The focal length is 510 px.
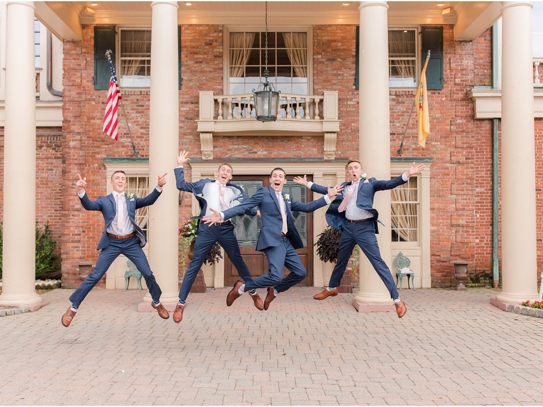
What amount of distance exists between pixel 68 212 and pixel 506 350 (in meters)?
10.3

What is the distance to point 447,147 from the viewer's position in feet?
42.3

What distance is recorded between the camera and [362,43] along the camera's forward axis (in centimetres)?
987

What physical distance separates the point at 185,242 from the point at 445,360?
679cm

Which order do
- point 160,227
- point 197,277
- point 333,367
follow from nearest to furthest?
point 333,367 → point 160,227 → point 197,277

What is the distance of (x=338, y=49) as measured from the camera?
12.9m

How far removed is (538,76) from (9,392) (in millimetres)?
13377

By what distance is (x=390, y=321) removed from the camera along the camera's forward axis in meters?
8.86

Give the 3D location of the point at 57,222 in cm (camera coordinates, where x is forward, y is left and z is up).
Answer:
(1333, 566, -50)

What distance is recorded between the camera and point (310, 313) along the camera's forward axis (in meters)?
9.70

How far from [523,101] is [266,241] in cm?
657

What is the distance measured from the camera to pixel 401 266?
493 inches

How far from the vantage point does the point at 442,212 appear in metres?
12.8

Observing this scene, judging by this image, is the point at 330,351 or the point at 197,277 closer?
the point at 330,351

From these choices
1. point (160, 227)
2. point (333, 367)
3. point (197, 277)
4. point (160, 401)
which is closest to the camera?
point (160, 401)

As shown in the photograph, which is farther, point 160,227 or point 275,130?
point 275,130

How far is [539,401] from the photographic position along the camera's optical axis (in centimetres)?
501

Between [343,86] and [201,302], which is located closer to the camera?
[201,302]

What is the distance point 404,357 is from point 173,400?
3167 millimetres

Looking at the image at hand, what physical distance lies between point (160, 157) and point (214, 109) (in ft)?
11.2

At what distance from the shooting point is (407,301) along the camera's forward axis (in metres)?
10.9

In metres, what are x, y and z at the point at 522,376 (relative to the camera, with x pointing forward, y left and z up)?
(5.83, -2.89, -1.99)

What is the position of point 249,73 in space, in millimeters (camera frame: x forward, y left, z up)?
(13144, 575, 3394)
